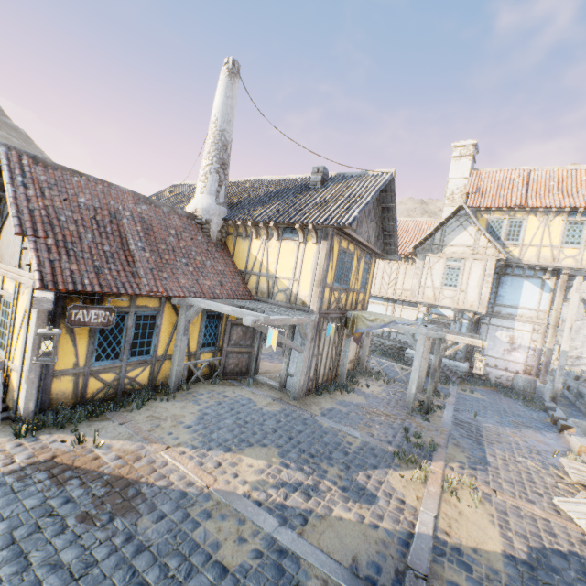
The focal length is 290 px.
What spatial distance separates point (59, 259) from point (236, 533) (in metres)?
6.22

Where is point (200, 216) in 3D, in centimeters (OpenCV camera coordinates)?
(-352, -292, 1120)

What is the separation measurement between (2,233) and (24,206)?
6.87 ft

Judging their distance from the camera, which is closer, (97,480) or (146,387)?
(97,480)

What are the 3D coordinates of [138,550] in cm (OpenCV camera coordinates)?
(-205, 343, 390)

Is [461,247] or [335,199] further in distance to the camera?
[461,247]

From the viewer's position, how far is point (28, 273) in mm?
6246

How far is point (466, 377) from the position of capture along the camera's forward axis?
54.2ft

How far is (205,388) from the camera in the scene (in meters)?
9.52

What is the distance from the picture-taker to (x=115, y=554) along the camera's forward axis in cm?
380

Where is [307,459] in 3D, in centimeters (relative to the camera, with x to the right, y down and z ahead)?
(32, 374, 660)

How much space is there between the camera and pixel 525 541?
17.2 ft

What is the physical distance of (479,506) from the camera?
5.85m

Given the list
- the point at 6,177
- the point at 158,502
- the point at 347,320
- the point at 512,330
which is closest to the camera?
the point at 158,502

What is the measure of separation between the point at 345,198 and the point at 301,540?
949 cm

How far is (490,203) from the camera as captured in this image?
16500mm

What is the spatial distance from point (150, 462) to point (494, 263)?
17911mm

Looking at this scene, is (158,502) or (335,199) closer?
(158,502)

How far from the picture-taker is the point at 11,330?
6527mm

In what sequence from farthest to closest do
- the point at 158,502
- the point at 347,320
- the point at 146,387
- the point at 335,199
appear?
the point at 347,320, the point at 335,199, the point at 146,387, the point at 158,502

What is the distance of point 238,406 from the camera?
8602mm

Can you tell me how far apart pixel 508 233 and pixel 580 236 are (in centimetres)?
297

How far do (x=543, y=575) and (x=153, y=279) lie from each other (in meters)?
9.52
